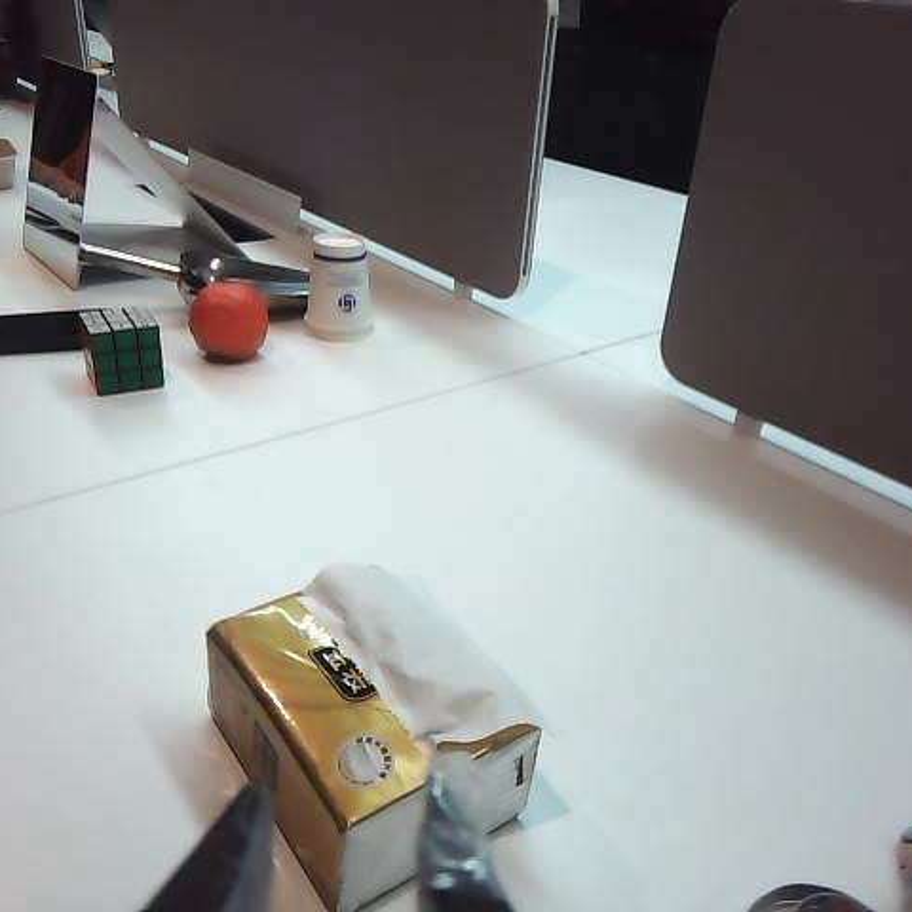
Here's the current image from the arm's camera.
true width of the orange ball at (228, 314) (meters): 0.071
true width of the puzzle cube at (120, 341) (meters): 0.060
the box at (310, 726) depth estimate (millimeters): 360
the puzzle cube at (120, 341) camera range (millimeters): 739
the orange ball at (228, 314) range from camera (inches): 31.4
